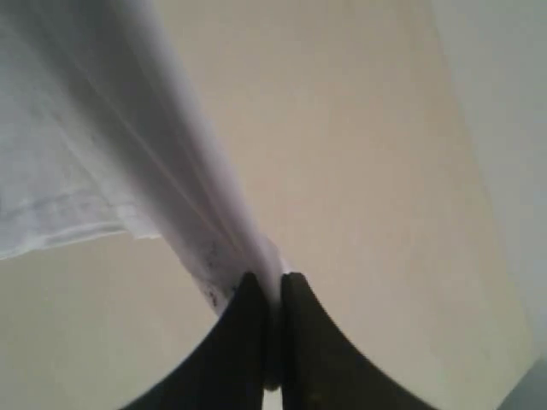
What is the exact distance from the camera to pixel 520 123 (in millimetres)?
376

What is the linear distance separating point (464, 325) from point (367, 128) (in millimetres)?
244

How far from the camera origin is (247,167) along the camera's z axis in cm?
33.6

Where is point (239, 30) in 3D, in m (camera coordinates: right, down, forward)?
(-0.025, -0.122, 0.326)

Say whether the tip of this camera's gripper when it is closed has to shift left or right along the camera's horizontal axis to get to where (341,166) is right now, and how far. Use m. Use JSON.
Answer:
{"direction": "right", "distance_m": 0.062}

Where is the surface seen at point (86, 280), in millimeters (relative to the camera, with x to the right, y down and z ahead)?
(-127, 63, 290)

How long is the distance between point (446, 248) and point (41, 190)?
372mm

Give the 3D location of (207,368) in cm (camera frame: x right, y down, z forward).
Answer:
(-1.1, 3.0, 7.2)

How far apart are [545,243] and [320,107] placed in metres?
0.27

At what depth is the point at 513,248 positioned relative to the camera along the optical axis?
0.47 meters

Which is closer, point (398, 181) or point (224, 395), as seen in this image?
point (224, 395)

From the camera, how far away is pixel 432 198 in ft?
1.40

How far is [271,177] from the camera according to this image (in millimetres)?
346

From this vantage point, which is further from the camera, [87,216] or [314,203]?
[314,203]

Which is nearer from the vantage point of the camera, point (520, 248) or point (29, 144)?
point (29, 144)

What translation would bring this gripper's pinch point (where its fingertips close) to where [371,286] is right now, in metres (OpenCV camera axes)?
(0.094, 0.060, 0.278)

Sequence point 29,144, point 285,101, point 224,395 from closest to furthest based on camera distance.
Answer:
point 224,395 → point 29,144 → point 285,101

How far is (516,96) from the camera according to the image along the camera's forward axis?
366 mm

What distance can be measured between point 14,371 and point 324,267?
24.0 centimetres

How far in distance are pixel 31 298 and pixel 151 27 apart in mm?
198

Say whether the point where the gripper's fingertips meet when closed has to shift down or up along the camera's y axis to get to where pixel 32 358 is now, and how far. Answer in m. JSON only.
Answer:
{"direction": "down", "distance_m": 0.079}

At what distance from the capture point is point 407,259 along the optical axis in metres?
0.42

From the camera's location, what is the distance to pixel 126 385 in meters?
0.30

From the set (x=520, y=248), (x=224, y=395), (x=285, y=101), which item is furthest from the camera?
(x=520, y=248)

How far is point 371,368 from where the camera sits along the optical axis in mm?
73

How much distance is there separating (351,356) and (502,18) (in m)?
0.36

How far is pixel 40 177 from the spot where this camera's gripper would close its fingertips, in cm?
20.0
